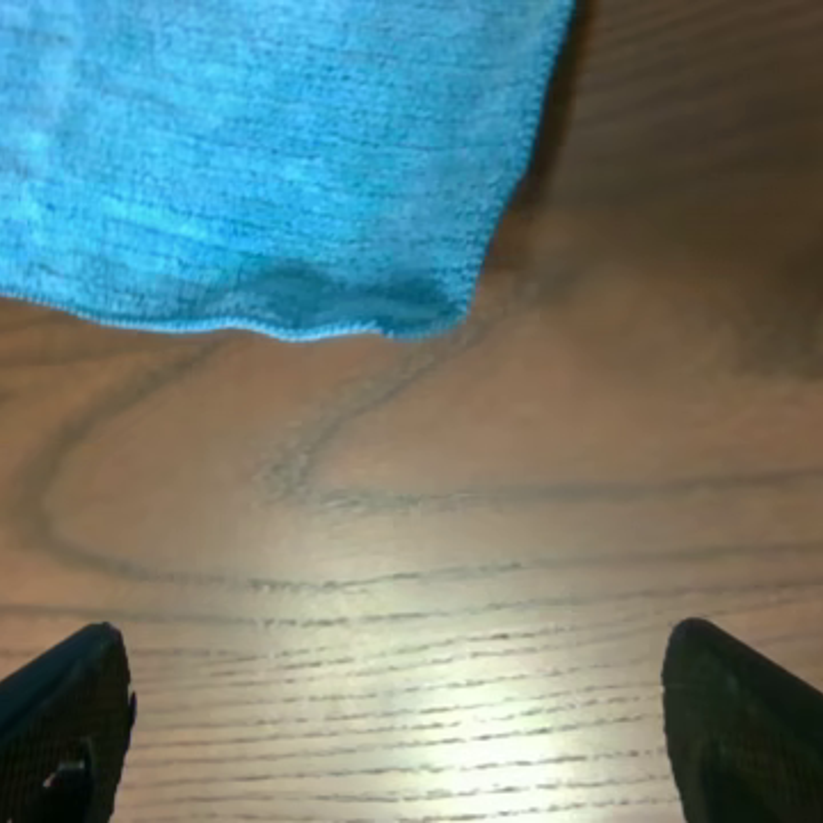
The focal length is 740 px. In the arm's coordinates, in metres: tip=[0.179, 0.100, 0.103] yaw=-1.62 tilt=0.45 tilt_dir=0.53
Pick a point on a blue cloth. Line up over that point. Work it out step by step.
Blue cloth: at (152, 163)
Going straight down, the gripper lands at: (496, 512)
Offset right in the picture ≈ -0.103 m
Offset up in the picture ≈ 0.102 m
Picture right, in the arm's axes = (cos(yaw), sin(yaw)) = (cos(-1.62), sin(-1.62)) = (-0.049, -0.999)
Picture up, in the arm's axes = (-sin(yaw), cos(yaw)) = (0.999, -0.049)
Move = offset right × picture right + offset up × picture up = -0.103 × (-0.049, -0.999) + 0.102 × (0.999, -0.049) = (0.107, 0.098) m
Target = tip + move = (0.179, 0.100) + (0.107, 0.098) = (0.286, 0.198) m
Length of the move = √(0.107² + 0.098²) = 0.145 m
Lined up already (within 0.02 m)? 0.145 ≥ 0.02, so no
